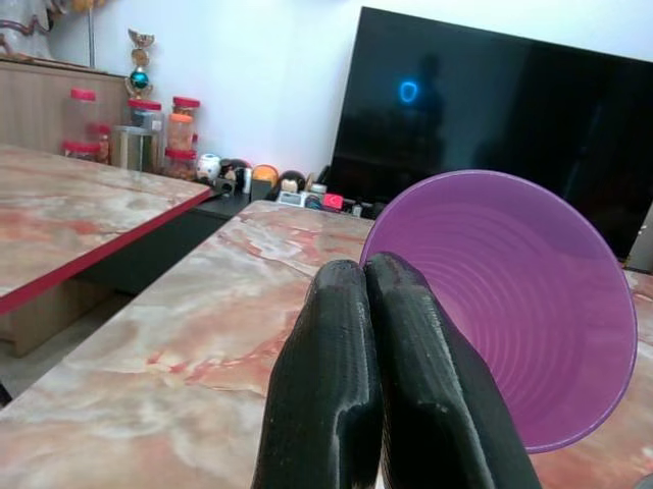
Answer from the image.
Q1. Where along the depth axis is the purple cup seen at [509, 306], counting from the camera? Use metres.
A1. 0.15 metres

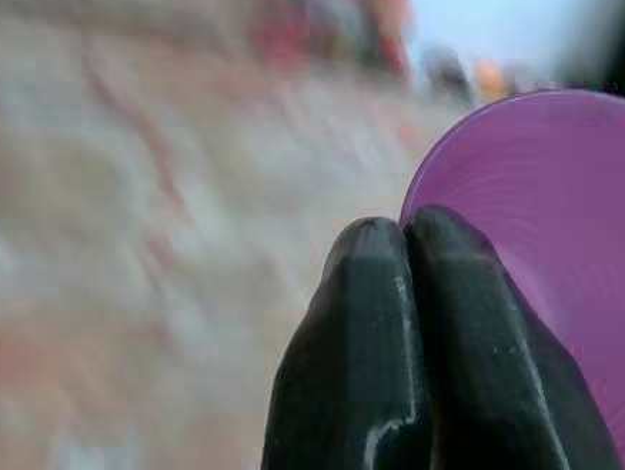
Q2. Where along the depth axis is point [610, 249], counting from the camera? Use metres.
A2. 0.14 metres

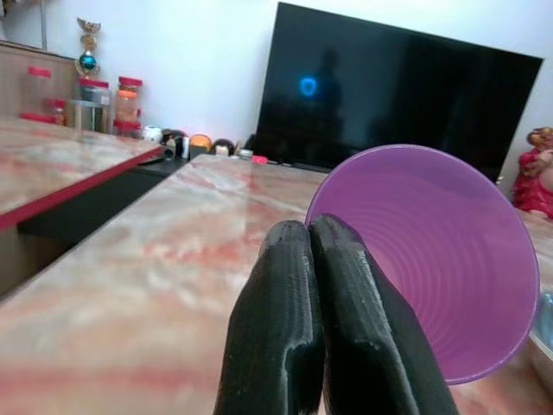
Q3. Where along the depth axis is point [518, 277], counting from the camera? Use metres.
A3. 0.12 metres

